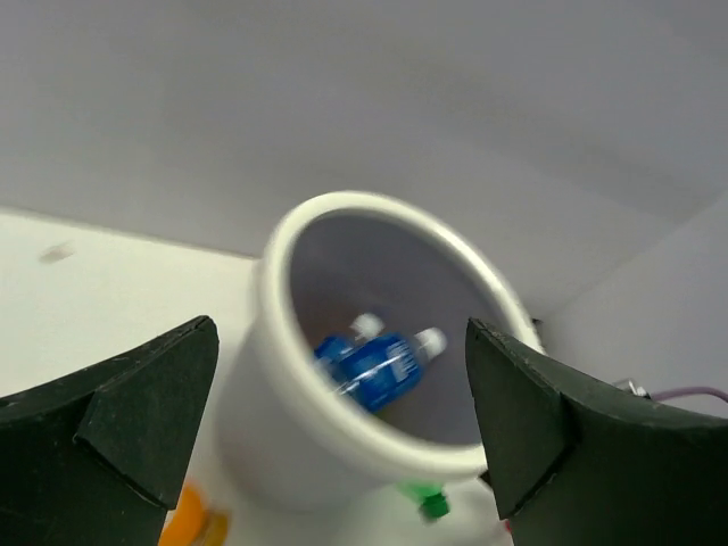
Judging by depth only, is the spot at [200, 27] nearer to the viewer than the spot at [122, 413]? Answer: no
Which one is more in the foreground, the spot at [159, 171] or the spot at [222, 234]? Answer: the spot at [159, 171]
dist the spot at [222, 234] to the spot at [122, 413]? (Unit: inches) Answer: 21.8 inches
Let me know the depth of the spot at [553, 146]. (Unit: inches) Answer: 22.9 inches
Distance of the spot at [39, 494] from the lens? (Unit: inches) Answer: 2.7 inches
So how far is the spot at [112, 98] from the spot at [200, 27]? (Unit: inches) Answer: 4.7 inches
